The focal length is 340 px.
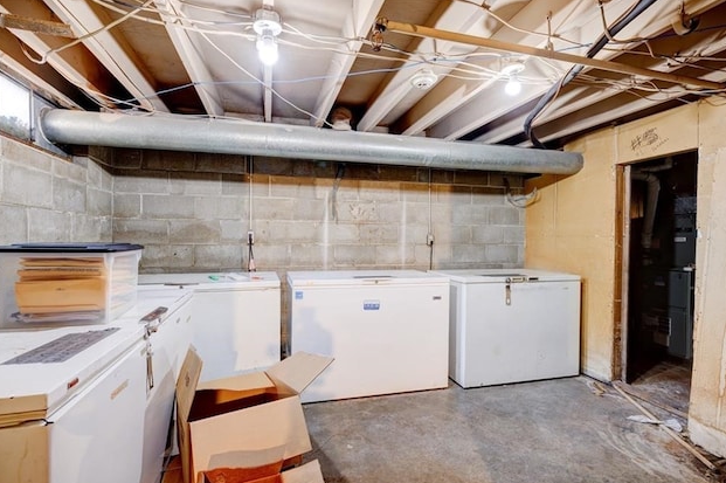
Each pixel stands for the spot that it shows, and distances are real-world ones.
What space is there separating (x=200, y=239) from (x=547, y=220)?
3.26 m

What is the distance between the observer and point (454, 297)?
2.83 m

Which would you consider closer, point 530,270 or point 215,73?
point 215,73

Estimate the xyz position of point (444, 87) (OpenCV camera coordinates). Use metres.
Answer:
(0.55, -1.04, 2.32)

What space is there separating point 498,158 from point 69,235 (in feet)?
10.1

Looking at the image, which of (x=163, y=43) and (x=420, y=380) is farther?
(x=420, y=380)

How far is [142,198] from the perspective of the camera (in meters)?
2.77

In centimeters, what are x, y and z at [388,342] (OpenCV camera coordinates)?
(19, 75, 255)

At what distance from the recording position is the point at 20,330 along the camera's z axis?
1.08m

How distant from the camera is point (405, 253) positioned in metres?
3.35

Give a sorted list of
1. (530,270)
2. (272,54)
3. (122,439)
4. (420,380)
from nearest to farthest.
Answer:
1. (122,439)
2. (272,54)
3. (420,380)
4. (530,270)

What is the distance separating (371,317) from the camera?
2515mm

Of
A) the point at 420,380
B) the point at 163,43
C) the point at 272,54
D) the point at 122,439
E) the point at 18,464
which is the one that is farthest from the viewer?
the point at 420,380

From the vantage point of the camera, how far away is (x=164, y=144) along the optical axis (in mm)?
2246

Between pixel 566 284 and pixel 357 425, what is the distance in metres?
2.08

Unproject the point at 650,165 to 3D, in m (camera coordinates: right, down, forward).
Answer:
(2.95, -0.78, 3.52)

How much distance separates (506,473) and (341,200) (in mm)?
2320

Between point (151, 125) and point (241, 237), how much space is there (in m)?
1.09

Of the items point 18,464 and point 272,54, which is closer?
point 18,464

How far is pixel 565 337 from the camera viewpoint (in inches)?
115

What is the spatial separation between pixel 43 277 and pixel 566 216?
362 centimetres

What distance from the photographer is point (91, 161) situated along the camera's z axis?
2.37 m

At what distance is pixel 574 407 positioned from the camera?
2.42 metres
